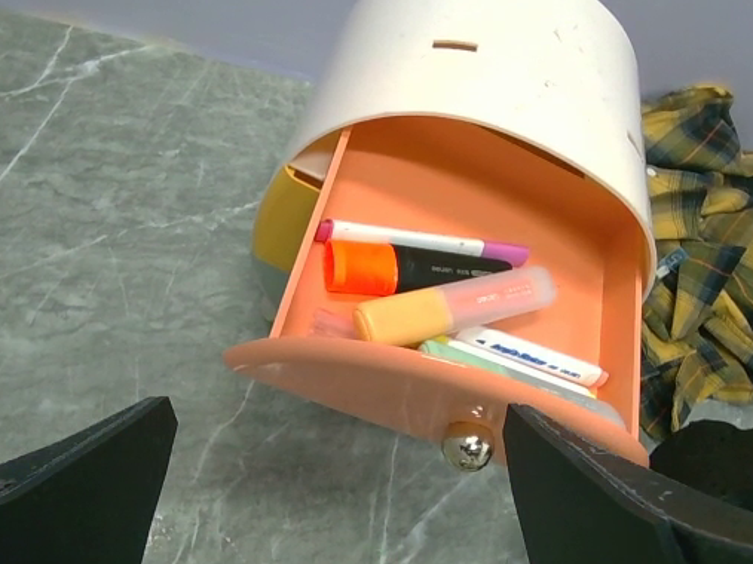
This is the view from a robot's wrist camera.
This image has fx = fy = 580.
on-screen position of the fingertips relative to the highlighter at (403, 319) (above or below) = Below.
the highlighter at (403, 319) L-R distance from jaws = 1 inch to the right.
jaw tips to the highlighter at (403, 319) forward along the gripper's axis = 4 inches.
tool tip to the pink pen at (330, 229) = 6 inches.
